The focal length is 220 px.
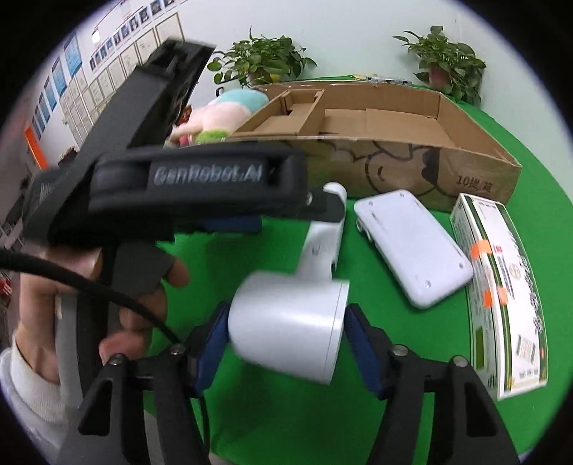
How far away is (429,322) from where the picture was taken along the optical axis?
129mm

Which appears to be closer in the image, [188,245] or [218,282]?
[218,282]

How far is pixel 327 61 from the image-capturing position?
0.886 metres

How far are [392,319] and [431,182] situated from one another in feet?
0.441

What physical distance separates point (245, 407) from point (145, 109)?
176 millimetres

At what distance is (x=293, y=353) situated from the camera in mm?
94

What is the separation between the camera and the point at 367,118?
36.9cm

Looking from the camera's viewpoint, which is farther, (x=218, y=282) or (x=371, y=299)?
(x=218, y=282)

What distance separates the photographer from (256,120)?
0.891ft

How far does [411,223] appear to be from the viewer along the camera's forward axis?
0.159 metres

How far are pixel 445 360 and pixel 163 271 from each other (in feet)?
0.610

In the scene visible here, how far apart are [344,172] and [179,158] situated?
169 mm

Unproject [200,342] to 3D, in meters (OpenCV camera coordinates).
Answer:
(-0.036, 0.039, 0.080)

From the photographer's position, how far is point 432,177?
0.169 metres

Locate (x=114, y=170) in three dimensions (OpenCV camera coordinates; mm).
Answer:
(-56, -25, 52)

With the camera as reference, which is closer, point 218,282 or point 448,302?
point 448,302

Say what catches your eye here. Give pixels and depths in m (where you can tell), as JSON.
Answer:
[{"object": "white hair dryer", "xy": [290, 322], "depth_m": 0.097}, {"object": "green-and-white carton", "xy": [501, 297]}]

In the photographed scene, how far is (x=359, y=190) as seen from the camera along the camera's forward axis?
21.0 cm
